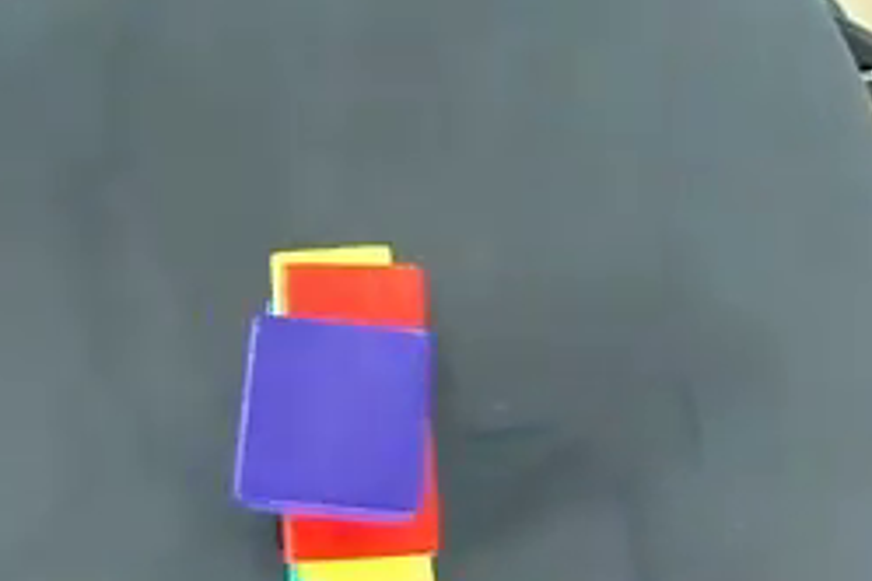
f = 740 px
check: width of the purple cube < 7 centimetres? Yep.
